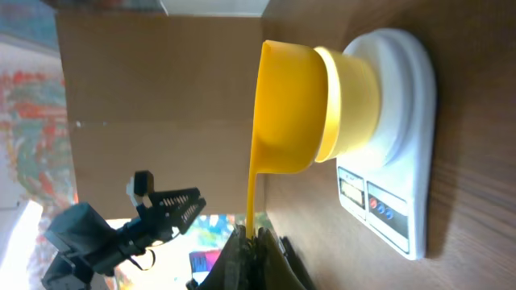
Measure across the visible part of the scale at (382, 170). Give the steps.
Physical size ≈ 21.6 cm
Opposite edges: (379, 235), (392, 29)
Apparent size = √((392 − 379)² + (235 − 29)²) = 206 px
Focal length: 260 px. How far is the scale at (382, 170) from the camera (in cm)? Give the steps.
Depth = focal length × physical size / apparent size = 260 × 21.6 / 206 = 27.3 cm
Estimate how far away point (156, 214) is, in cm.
42.4
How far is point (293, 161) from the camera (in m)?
0.11
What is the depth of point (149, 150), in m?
1.03
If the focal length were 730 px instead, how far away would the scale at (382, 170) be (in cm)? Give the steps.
Depth = focal length × physical size / apparent size = 730 × 21.6 / 206 = 76.5 cm
